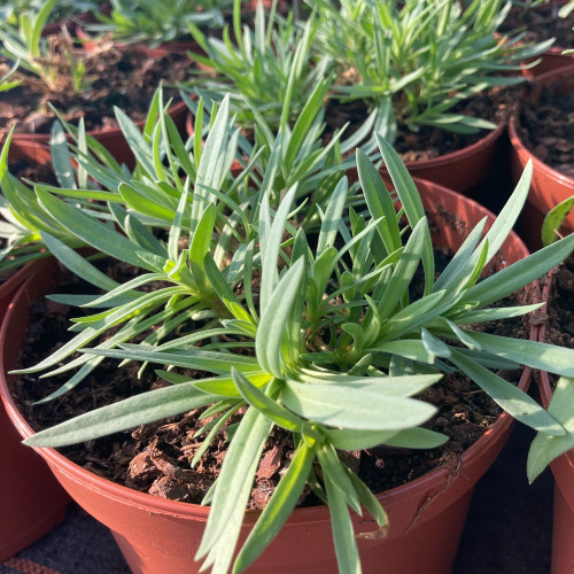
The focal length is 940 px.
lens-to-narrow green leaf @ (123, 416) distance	0.264 m
